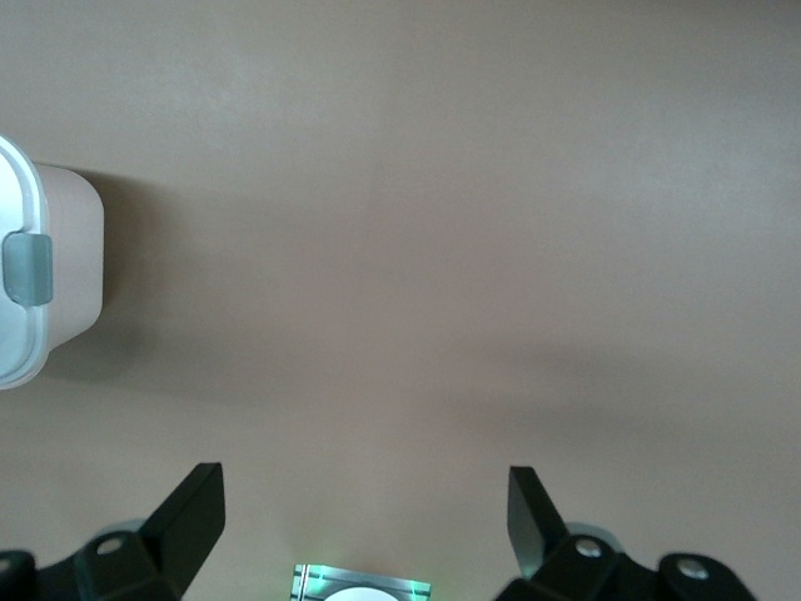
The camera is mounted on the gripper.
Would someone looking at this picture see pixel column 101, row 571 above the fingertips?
No.
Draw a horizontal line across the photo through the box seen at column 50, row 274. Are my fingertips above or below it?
In the photo, the fingertips are below the box seen at column 50, row 274.
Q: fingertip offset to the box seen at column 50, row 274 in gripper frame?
30.7cm to the left, 5.3cm up and 28.2cm forward in the hand's frame.
